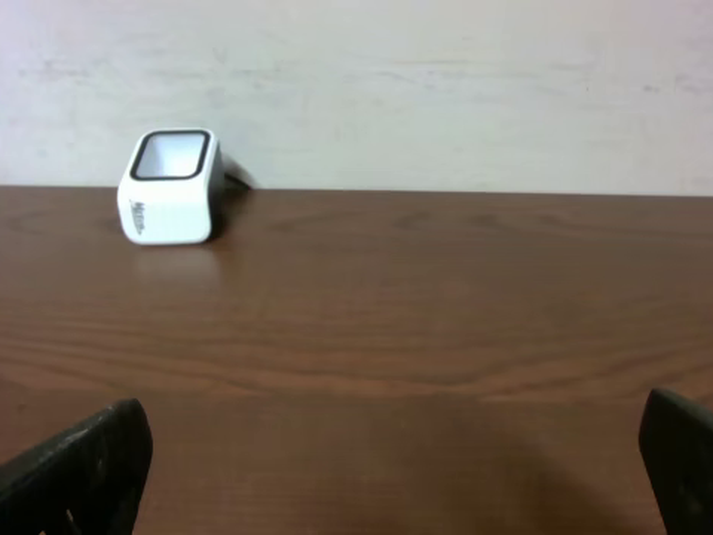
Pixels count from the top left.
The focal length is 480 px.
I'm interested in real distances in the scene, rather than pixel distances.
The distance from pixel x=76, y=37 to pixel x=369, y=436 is fifty-two centimetres.
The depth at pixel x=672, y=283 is forty-one centimetres.
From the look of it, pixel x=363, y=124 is fifty-five centimetres from the camera.
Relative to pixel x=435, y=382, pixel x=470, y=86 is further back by twenty centimetres.
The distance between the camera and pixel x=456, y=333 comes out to thirty-six centimetres.
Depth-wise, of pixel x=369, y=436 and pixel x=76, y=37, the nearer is pixel x=369, y=436.
